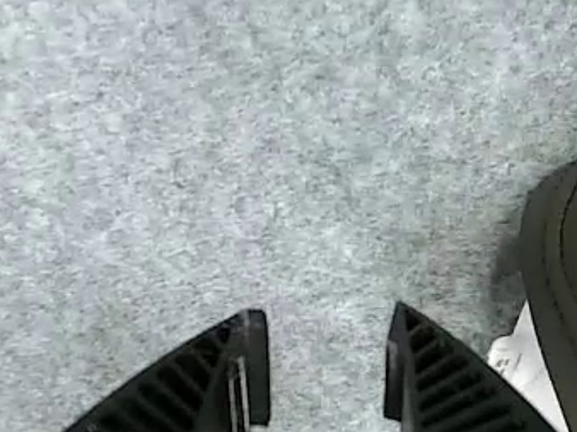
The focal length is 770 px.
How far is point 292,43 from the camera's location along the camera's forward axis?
0.174 m

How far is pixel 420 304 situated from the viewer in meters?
0.202

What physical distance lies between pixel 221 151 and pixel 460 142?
0.056m

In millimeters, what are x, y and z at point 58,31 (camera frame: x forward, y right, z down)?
(178, -52, -42)

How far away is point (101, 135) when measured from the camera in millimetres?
186

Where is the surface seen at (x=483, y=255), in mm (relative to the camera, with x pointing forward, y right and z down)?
(193, 49, 10)

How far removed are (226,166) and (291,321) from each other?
0.045 m

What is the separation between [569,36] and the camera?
0.175m

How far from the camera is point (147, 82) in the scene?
0.180 meters

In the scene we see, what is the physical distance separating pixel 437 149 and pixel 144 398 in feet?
0.331

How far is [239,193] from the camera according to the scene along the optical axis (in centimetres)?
18.8

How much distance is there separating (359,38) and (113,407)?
102 millimetres

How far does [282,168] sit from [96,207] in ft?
0.157

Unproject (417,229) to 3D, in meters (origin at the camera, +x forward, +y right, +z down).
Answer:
(0.189, 0.032, 0.003)

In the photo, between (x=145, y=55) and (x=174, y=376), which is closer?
(x=174, y=376)

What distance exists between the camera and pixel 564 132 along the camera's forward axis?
0.181 metres

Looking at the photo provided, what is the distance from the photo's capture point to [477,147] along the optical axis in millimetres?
181

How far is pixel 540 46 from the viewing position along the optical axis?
0.177 meters

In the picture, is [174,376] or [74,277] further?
[74,277]
